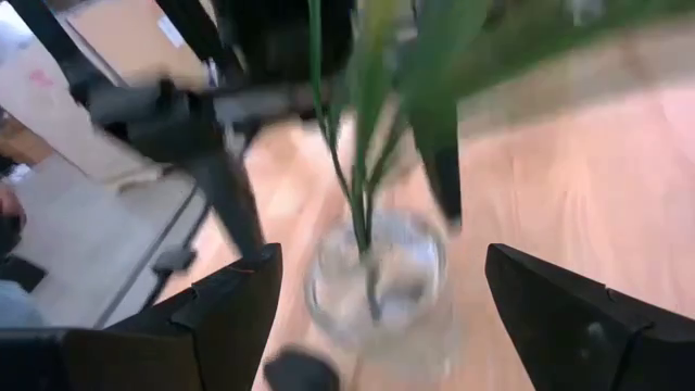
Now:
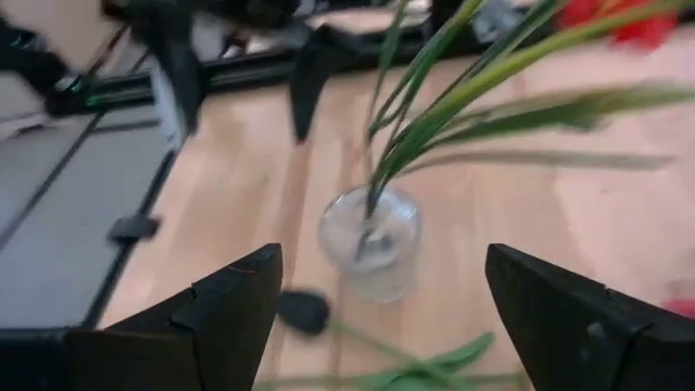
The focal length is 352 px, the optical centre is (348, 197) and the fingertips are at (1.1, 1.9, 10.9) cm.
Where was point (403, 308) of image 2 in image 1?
[439, 389]
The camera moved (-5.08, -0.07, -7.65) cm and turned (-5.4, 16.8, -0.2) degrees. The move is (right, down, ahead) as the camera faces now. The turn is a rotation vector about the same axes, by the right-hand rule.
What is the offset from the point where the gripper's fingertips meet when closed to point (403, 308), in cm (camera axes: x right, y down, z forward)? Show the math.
Same point in image 1: (439, 389)
Lens distortion: small
Corrected for the turn = (439, 389) rotated by (5.4, -16.8, 0.2) degrees = (332, 343)
Shift in x = 332 - 403 = -71 px
Pixels from centre = 332 - 348 = -16 px
Depth = (focal length * move right - pixels from centre * move ahead) / shift = (352 * (-5.08) - (-16) * (-7.65)) / (-71) = (-1788.16 - 122.4) / (-71) = -1910.56 / (-71) = 26.9 cm
Right of the camera = (x - centre x) * depth / focal length = (403 - 348) * 26.9 / 352 = 4.2 cm
Down from the camera = (y - centre y) * depth / focal length = (308 - 197) * 26.9 / 352 = 8.5 cm
From the fingertips = (right, down, depth) - fingertips = (4.2, 8.5, 26.9) - (1.1, 1.9, 10.9) = (3.1, 6.6, 16.0) cm
Between the fingers? no
